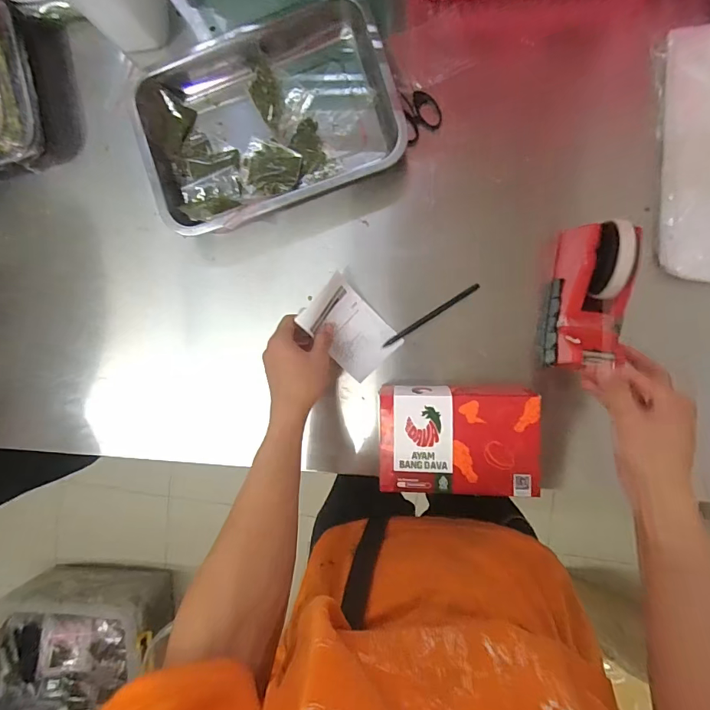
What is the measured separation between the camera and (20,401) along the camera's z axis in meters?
0.998

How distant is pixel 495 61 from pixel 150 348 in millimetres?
1301

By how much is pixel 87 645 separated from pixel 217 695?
1304mm

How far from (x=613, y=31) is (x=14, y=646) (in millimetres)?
2007

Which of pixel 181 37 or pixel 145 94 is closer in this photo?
pixel 145 94

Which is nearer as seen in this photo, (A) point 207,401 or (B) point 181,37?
(B) point 181,37

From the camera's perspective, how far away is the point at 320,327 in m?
0.515

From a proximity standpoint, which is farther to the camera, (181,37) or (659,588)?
(181,37)

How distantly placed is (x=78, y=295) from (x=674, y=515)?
4.102ft

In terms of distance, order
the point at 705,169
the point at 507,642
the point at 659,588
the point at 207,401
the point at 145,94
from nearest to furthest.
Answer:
the point at 507,642, the point at 659,588, the point at 705,169, the point at 145,94, the point at 207,401

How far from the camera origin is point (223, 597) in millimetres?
329

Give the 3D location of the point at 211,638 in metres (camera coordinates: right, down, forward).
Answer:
(-0.103, 0.202, 0.309)

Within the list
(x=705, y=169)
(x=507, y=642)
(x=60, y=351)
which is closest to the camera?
(x=507, y=642)

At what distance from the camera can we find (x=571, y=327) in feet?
1.529

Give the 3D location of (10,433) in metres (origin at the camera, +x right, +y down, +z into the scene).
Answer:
(-0.793, 0.179, 0.984)

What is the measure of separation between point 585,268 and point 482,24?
0.338 meters

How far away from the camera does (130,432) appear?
4.673ft

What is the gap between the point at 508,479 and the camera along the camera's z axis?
1.557 feet

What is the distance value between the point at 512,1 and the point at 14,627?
1.904 m

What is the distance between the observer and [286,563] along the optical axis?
37.8 cm

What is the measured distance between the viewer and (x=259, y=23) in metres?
0.519

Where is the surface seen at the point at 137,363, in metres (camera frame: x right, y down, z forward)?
(-0.730, 0.028, 1.433)

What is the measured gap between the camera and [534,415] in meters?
0.470
